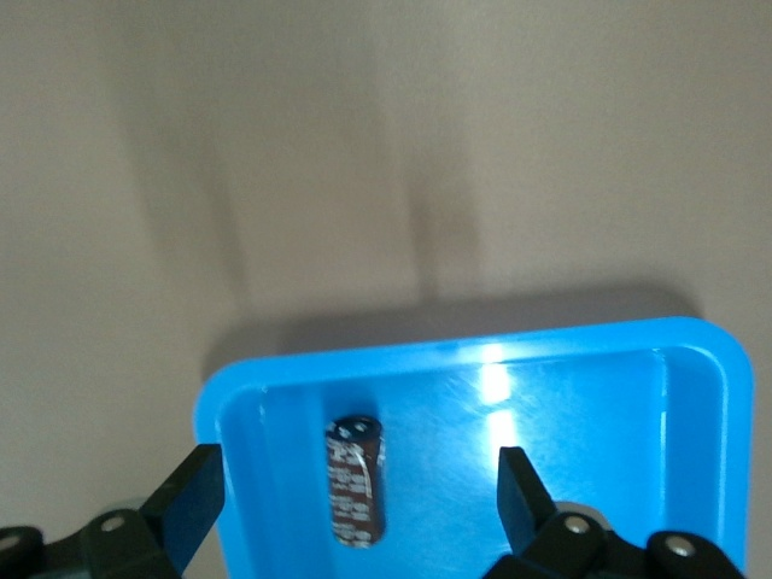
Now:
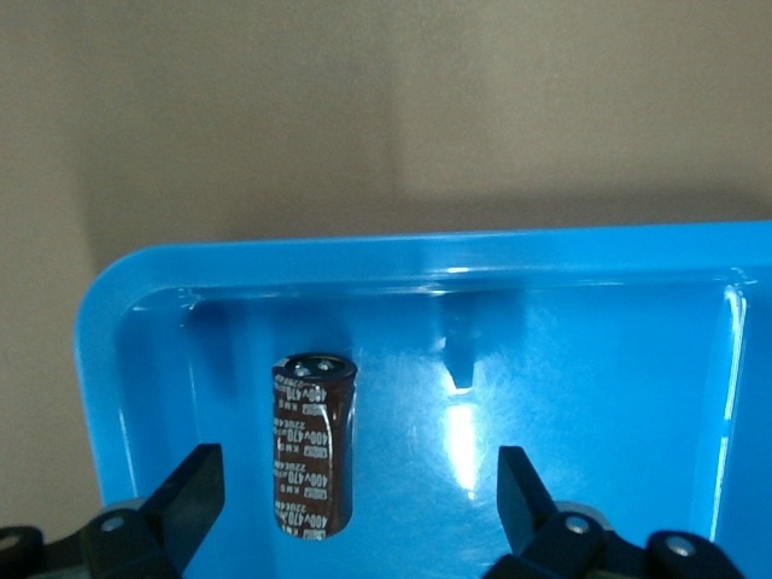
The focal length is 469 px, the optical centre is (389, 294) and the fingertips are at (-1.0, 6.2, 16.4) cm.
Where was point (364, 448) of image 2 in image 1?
[392, 480]
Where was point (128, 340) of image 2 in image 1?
[226, 420]
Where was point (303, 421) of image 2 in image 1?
[348, 468]
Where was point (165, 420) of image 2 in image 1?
[254, 472]
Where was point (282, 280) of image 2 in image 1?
[327, 376]
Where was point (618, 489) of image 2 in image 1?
[592, 495]
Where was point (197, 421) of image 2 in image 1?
[273, 470]
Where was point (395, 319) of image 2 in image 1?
[407, 390]
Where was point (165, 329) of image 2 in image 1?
[249, 412]
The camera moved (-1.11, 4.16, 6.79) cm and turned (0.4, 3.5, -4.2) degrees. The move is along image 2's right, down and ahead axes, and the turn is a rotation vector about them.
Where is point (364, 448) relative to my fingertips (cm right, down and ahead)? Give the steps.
Same point in image 1: (392, 480)
Lens distortion: small
With the camera's turn undone = (392, 480) rotated by (-0.4, -3.5, 4.2) degrees = (349, 483)
Parallax in y = 483 - 448 = 35 px
Pixels from centre = 483 - 294 = 189 px
Depth = (focal length · move down - pixels from centre · move ahead) / parallax = (469 · 4.16 - 189 · 6.79) / 35 = (1951.04 - 1283.31) / 35 = 667.73 / 35 = 19.1 cm
Right of the camera = (x - centre x) · depth / focal length = (364 - 389) · 19.1 / 469 = -1.0 cm
Down from the camera = (y - centre y) · depth / focal length = (448 - 294) · 19.1 / 469 = 6.3 cm
From the fingertips = (right, down, depth) - fingertips = (-1.0, 6.3, 19.1) - (-1.0, 6.2, 16.4) = (0.0, 0.1, 2.7) cm
Between the fingers? no
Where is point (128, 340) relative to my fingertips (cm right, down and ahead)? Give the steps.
Same point in image 1: (226, 420)
Lens distortion: small
With the camera's turn undone = (226, 420) rotated by (-0.4, -3.5, 4.2) degrees = (184, 413)
Parallax in y = 413 - 340 = 73 px
Pixels from centre = 413 - 294 = 119 px
Depth = (focal length · move down - pixels from centre · move ahead) / parallax = (469 · 4.16 - 119 · 6.79) / 73 = (1951.04 - 808.01) / 73 = 1143.03 / 73 = 15.7 cm
Right of the camera = (x - centre x) · depth / focal length = (128 - 389) · 15.7 / 469 = -8.7 cm
Down from the camera = (y - centre y) · depth / focal length = (340 - 294) · 15.7 / 469 = 1.5 cm
From the fingertips = (right, down, depth) - fingertips = (-8.7, 1.5, 15.7) - (-1.0, 6.2, 16.4) = (-7.7, -4.7, -0.7) cm
Between the fingers? no
